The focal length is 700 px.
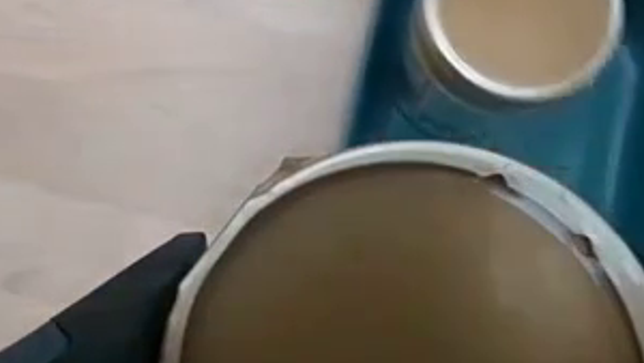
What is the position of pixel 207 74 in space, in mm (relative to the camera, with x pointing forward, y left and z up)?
(314, 52, 49)

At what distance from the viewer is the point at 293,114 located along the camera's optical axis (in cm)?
31.2

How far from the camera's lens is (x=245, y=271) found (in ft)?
0.246

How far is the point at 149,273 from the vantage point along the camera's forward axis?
0.295 feet

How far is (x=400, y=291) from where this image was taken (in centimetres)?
7.3

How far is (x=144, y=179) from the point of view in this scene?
31.2 centimetres

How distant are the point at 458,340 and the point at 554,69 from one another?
0.481 feet

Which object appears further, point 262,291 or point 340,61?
point 340,61

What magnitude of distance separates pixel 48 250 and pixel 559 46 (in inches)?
9.11

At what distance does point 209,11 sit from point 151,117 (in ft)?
0.180

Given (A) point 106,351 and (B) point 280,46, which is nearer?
(A) point 106,351

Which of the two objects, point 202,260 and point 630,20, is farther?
point 630,20

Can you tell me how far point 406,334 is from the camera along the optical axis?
73 mm

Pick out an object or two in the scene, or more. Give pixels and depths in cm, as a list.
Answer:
- tan round cylinder (419,334): 7.3 cm
- gold lid (286,218): 7.5 cm

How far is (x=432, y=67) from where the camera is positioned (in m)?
0.213

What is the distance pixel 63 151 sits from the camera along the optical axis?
1.028 feet

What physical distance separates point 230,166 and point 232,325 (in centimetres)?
24.0

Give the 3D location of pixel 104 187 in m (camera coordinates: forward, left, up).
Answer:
(0.312, 0.097, -0.003)
